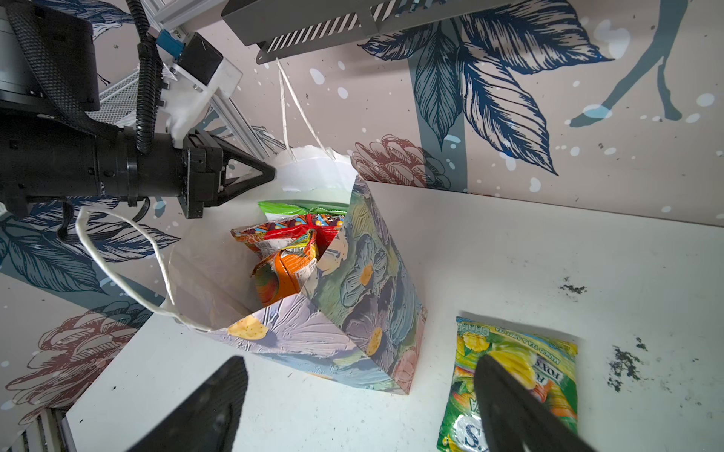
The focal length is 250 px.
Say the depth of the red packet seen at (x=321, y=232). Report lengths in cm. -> The camera is 28.6 cm from the red packet seen at (x=321, y=232).
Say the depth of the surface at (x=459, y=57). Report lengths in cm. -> The camera is 37.0 cm from the surface at (x=459, y=57).
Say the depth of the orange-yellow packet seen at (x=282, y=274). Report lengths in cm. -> The camera is 30.5 cm from the orange-yellow packet seen at (x=282, y=274).
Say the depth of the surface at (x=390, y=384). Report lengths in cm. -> The camera is 29.8 cm from the surface at (x=390, y=384).
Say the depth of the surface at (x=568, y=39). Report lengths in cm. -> The camera is 29.9 cm from the surface at (x=568, y=39).
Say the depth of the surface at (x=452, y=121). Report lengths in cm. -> The camera is 44.5 cm from the surface at (x=452, y=121).
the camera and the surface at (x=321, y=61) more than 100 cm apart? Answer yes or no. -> No.
